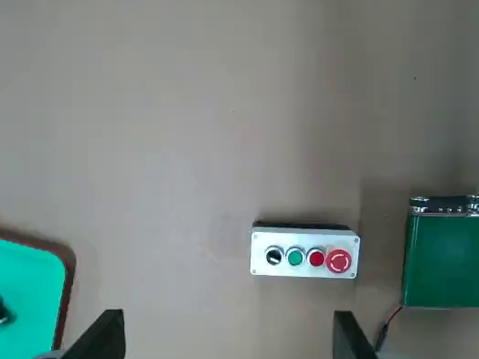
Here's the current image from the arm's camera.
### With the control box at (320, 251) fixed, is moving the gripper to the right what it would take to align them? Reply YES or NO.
YES

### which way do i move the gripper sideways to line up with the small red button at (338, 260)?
right

